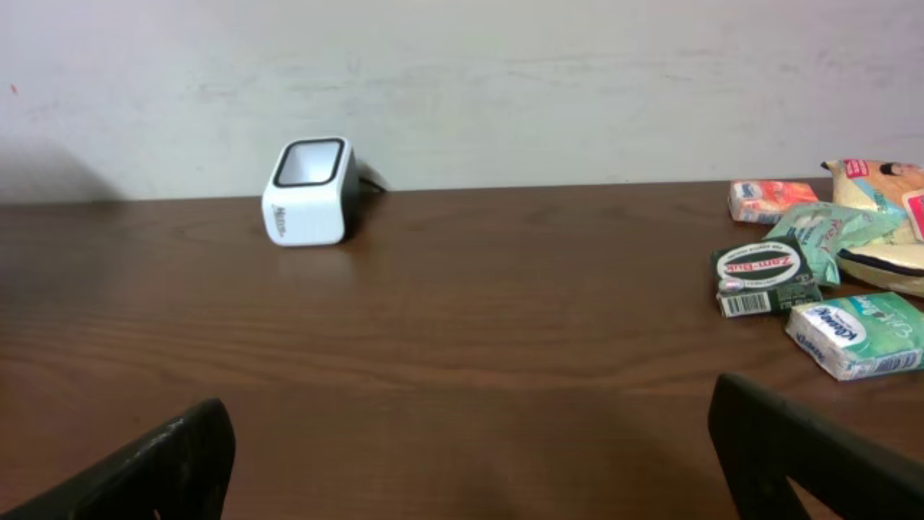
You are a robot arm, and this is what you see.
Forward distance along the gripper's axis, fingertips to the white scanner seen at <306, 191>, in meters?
Approx. 0.409 m
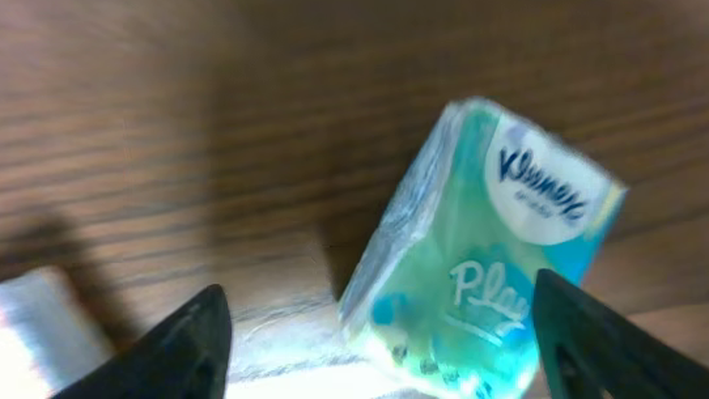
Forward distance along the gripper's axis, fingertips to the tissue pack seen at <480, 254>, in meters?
Approx. 0.013 m
